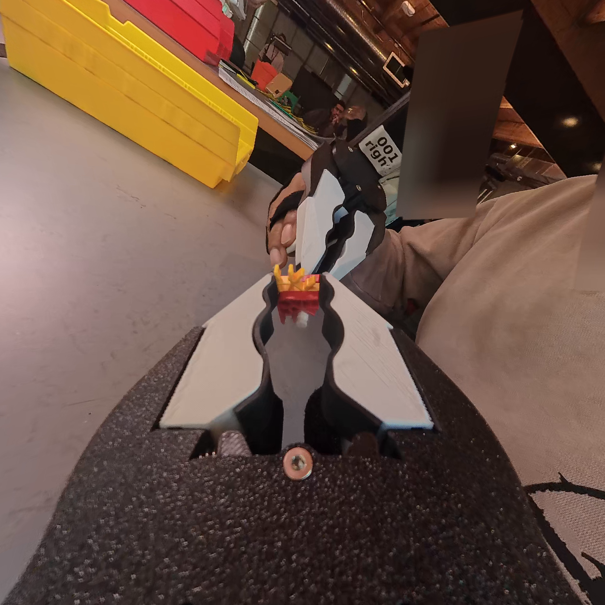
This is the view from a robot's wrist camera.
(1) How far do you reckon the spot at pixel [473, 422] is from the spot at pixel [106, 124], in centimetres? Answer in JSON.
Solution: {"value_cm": 51.4}
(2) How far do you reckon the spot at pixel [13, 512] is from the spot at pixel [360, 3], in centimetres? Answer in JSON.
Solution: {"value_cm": 755.8}
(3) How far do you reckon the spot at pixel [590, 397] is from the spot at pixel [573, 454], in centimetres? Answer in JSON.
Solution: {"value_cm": 4.0}
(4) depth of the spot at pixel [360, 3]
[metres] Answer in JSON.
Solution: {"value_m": 4.830}
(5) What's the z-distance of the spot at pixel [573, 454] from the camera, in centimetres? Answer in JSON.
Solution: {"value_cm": 16.8}
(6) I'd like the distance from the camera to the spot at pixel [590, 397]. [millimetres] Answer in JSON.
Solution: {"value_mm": 174}
